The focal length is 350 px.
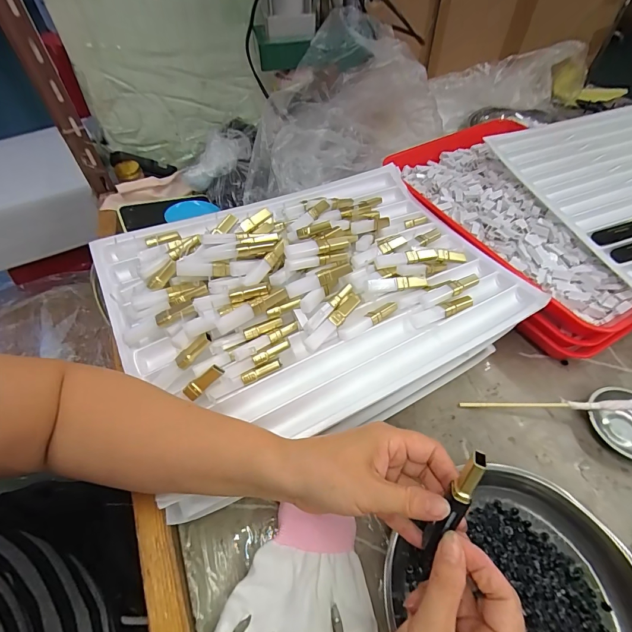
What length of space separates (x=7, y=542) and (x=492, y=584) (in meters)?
0.41

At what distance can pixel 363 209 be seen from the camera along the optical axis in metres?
0.46

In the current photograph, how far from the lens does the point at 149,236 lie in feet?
1.39

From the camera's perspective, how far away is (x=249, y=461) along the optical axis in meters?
0.25

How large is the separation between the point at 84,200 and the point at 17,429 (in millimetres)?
736

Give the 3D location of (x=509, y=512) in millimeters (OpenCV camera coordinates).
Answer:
(182, 185, 333)

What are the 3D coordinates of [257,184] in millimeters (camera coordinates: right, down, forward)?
(-96, -216, 581)

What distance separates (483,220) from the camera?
19.22 inches

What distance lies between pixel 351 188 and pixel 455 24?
20.30 inches

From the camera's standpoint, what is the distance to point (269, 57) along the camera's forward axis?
529 millimetres

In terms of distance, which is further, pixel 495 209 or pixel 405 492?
pixel 495 209

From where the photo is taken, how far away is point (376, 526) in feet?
1.09

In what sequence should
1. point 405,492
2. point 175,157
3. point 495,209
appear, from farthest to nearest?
point 175,157 → point 495,209 → point 405,492

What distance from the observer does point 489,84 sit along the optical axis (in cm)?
71.2

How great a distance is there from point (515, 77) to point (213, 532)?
937 millimetres

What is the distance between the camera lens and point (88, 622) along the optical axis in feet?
0.98

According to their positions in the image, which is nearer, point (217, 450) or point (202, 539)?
point (217, 450)

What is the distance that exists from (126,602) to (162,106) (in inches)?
28.15

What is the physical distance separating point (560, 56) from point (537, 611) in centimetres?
94.2

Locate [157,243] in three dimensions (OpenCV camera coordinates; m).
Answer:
(-0.188, -0.086, 0.419)

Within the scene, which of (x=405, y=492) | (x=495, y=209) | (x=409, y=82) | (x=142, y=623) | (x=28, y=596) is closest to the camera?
(x=405, y=492)

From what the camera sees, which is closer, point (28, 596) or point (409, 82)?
point (28, 596)

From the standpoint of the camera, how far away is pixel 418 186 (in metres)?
0.55
